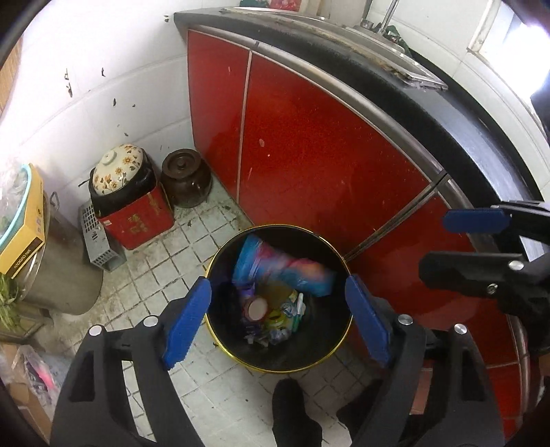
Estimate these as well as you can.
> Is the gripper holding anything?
It doesn't seem to be gripping anything, though a blurry blue and red item is in view beyond its fingers.
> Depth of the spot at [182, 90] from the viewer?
Seen from the camera, the spot at [182, 90] lies at a depth of 627mm.
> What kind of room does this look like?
A kitchen
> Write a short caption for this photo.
Looking down at an open bin beside red cabinets
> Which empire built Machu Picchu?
The Inca Empire
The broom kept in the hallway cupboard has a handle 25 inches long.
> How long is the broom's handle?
The broom's handle is 25 inches long.
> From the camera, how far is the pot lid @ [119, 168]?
The estimated depth of the pot lid @ [119, 168] from the camera is 523mm.
